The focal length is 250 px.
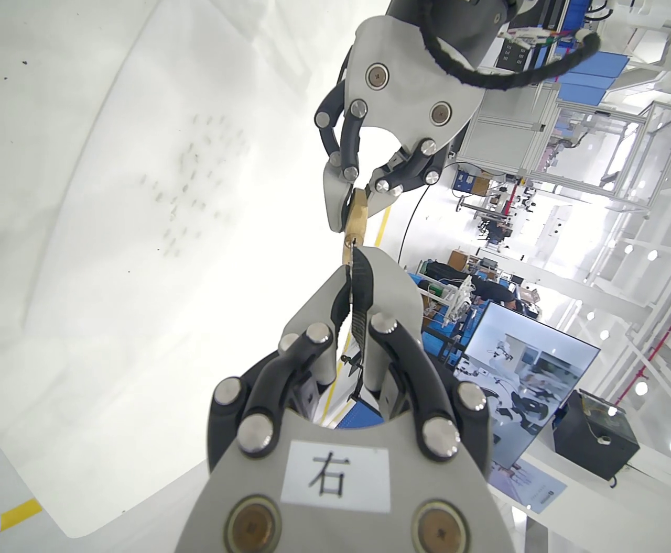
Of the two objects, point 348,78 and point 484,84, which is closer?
point 484,84

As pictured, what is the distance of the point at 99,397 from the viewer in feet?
0.79

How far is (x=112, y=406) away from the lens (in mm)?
257

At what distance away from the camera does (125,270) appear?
0.22 meters

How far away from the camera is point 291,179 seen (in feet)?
1.08

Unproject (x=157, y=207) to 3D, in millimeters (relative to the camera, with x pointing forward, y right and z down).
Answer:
(219, -168, -51)

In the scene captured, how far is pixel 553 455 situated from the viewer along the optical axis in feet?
8.12

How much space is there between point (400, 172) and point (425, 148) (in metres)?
0.02

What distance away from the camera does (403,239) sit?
2947 mm

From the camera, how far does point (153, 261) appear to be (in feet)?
0.77

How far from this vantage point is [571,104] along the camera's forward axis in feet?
7.85

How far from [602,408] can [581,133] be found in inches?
117.52

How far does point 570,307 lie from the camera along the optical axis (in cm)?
518.4

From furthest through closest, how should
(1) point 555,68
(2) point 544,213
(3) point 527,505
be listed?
(2) point 544,213 > (3) point 527,505 > (1) point 555,68

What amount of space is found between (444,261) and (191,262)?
5896 mm

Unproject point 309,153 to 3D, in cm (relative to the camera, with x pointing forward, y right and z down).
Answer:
(33.5, -4.2, -14.9)

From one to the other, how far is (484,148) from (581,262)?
444.9 centimetres

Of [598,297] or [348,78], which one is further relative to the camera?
[598,297]

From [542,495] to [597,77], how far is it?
21.541 feet

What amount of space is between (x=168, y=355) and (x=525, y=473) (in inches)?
146.69

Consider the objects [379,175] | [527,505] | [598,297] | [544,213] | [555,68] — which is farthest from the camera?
[544,213]

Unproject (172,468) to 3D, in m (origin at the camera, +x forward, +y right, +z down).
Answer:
(0.371, -0.277, 0.337)

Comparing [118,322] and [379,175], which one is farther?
[118,322]
